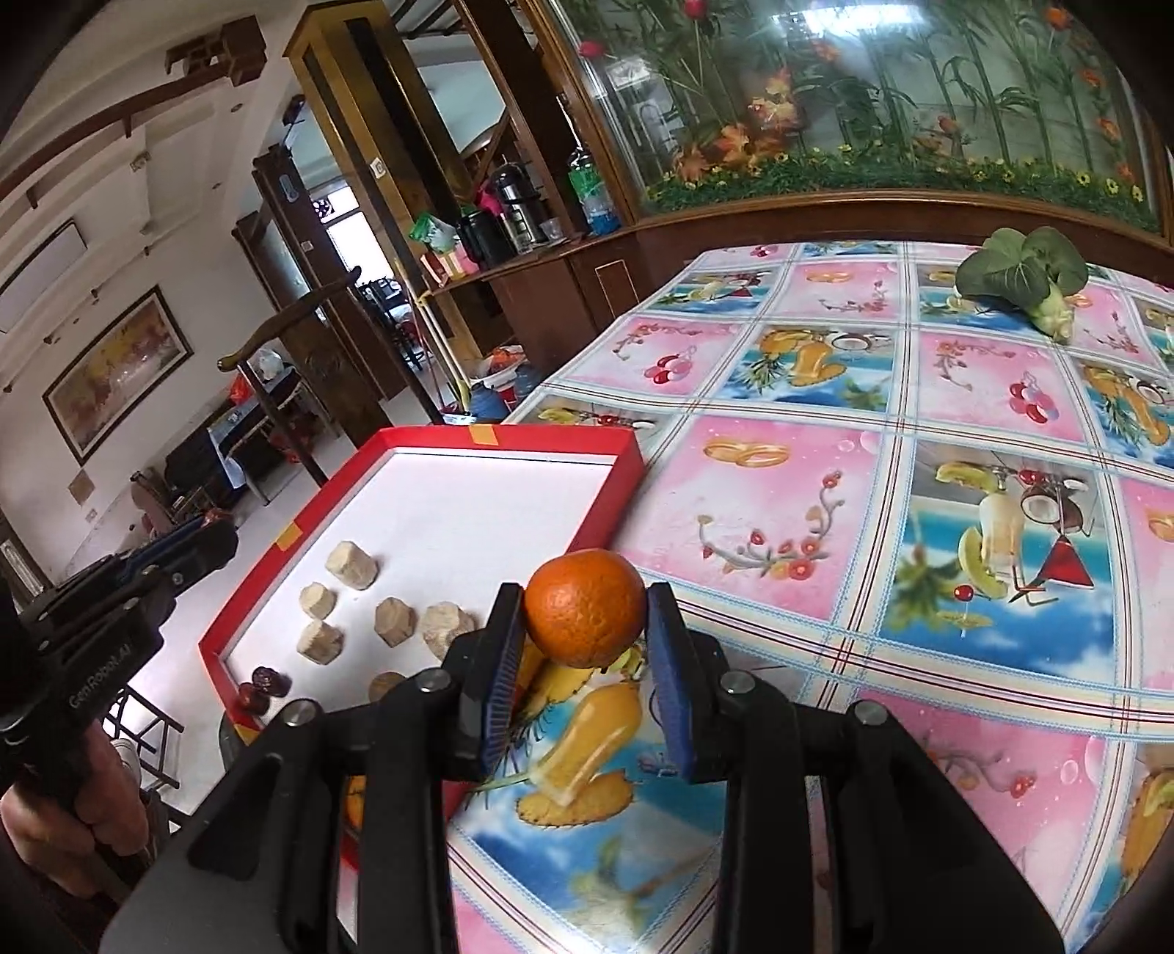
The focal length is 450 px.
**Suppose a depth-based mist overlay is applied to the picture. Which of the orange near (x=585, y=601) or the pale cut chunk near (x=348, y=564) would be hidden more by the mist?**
the pale cut chunk

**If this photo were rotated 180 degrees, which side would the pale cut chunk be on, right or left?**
right

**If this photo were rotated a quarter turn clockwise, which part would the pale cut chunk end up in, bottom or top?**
top

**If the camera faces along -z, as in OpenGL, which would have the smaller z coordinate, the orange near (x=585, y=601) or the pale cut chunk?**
the pale cut chunk

